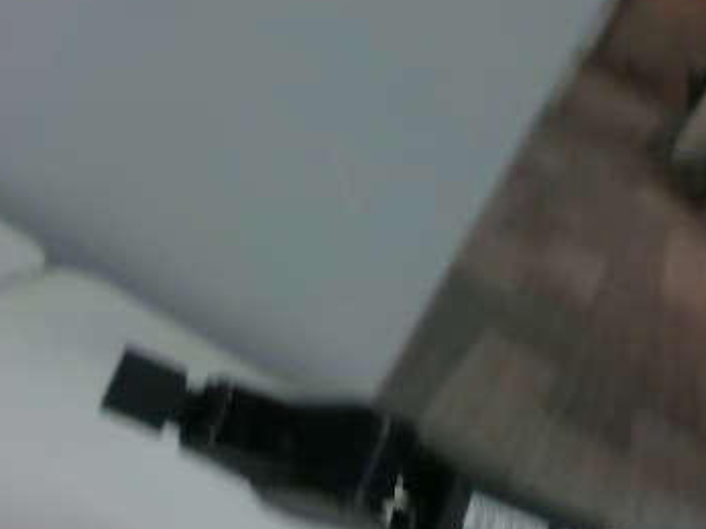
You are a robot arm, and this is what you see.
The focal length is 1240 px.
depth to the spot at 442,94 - 0.68 m
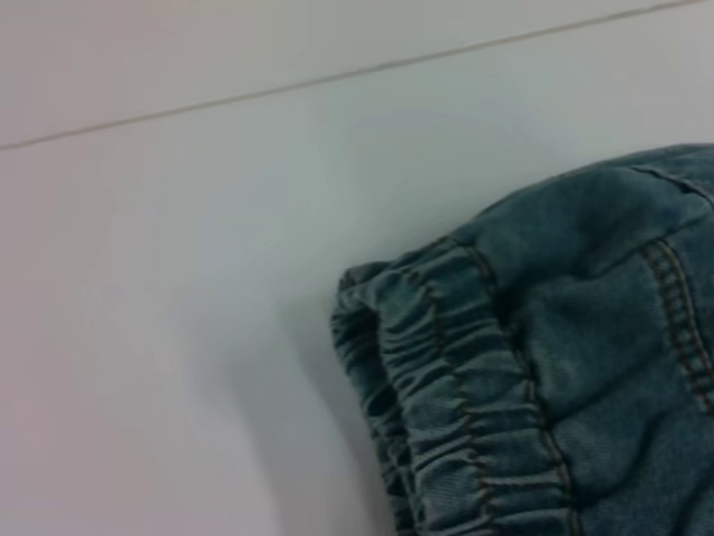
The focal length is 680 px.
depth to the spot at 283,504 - 0.21 m
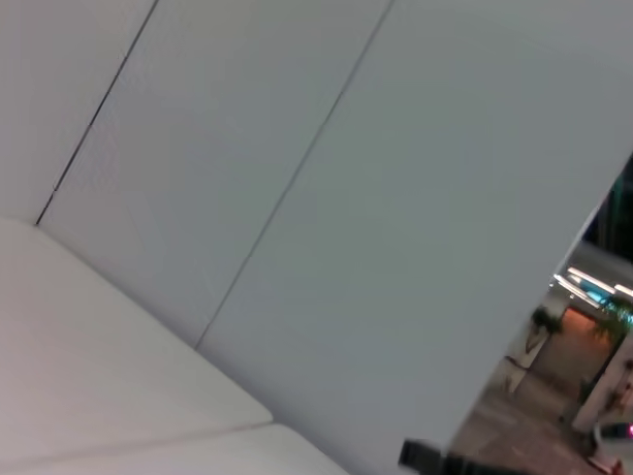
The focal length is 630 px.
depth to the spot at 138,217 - 1.03 m
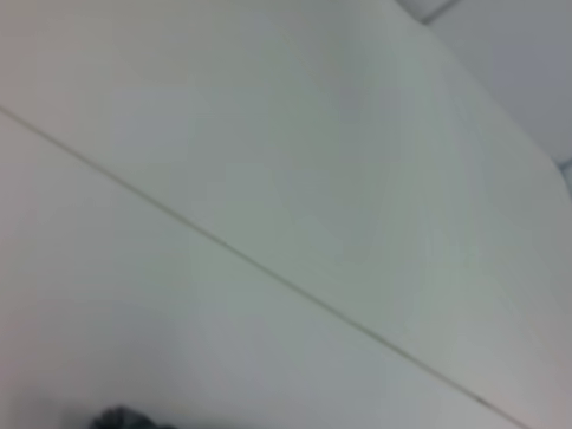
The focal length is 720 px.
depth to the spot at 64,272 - 0.32 m
